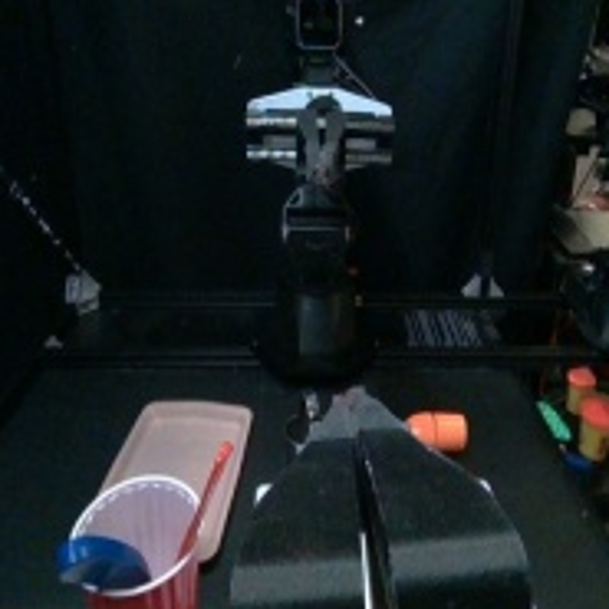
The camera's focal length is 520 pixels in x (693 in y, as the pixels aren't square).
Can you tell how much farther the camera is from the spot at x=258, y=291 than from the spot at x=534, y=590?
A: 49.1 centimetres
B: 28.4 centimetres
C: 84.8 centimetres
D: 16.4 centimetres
C
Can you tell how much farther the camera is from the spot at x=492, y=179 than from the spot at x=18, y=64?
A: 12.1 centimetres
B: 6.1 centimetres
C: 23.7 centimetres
A
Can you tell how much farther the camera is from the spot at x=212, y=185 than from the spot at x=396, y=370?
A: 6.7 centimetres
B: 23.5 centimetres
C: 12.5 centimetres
C
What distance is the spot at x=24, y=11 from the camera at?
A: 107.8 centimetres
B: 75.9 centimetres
B
